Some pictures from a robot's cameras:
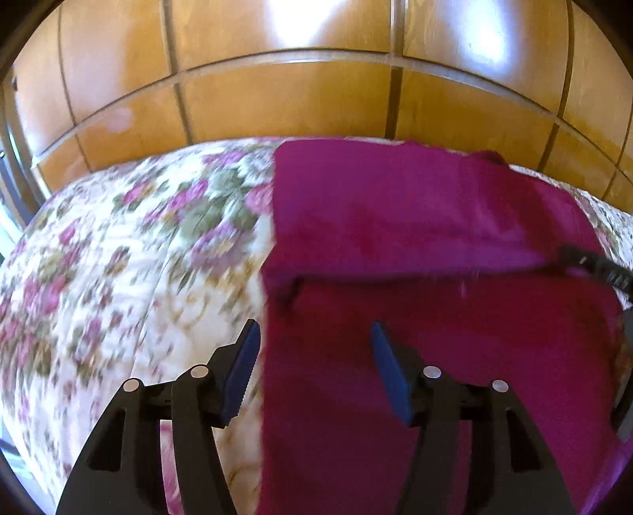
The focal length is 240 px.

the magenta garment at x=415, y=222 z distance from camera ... 0.167 m.
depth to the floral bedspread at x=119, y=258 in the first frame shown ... 0.194 m.
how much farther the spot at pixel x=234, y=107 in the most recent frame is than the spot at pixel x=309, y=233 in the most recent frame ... 0.187 m.
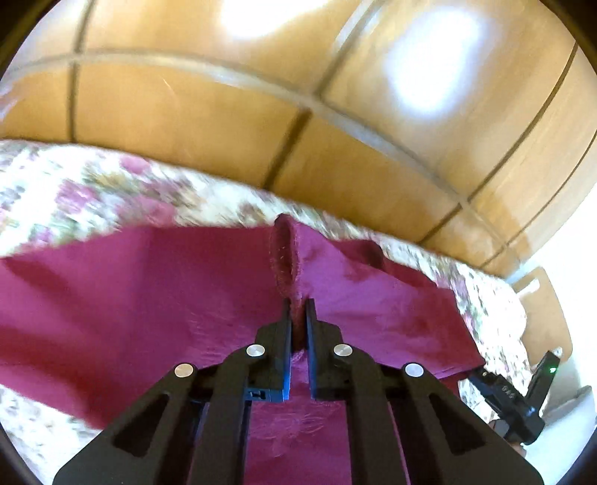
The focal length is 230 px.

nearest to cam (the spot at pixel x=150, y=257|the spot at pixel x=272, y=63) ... The spot at pixel x=150, y=257.
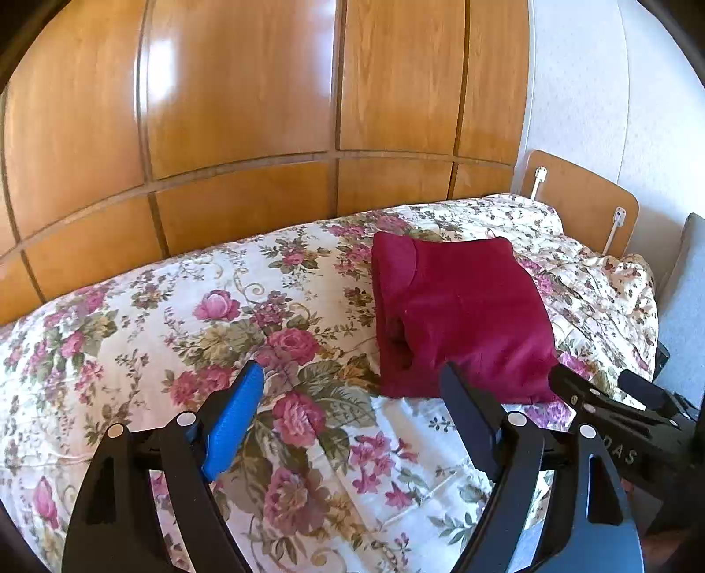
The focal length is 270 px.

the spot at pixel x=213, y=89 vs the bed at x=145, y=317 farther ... The spot at pixel x=213, y=89.
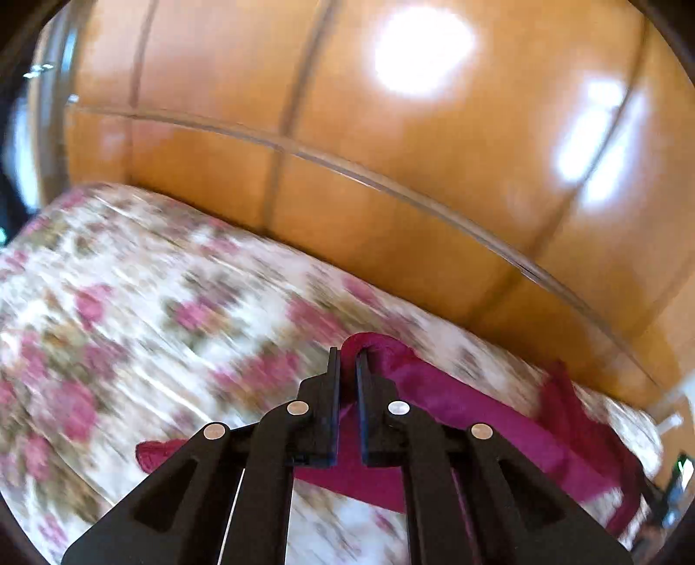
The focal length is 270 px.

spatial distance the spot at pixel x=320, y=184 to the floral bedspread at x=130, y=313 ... 0.305 m.
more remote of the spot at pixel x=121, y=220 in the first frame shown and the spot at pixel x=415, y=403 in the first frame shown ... The spot at pixel x=121, y=220 in the first frame shown.
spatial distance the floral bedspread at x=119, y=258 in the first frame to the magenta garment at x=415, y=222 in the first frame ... 0.282 m.
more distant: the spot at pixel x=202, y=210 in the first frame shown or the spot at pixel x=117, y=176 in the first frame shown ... The spot at pixel x=117, y=176 in the first frame shown.
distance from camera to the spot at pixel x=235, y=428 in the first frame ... 0.109 m.
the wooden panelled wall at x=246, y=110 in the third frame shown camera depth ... 0.396 m.
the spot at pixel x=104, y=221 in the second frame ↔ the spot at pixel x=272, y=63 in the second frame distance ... 0.267 m.
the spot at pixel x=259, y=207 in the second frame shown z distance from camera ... 0.273 m.
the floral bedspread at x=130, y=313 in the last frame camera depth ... 0.220 m.
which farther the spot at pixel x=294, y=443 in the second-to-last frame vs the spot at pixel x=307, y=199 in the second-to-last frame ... The spot at pixel x=307, y=199 in the second-to-last frame.
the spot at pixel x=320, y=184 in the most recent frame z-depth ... 0.368 m.
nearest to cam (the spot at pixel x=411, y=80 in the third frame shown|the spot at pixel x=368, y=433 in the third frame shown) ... The spot at pixel x=368, y=433 in the third frame shown.
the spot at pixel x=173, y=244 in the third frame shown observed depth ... 0.469 m.
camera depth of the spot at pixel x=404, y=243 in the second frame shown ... 0.391 m.
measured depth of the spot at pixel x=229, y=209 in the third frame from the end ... 0.249 m.
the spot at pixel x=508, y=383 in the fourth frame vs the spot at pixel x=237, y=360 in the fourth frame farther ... The spot at pixel x=508, y=383 in the fourth frame.
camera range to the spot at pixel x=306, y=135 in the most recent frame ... 0.323 m.
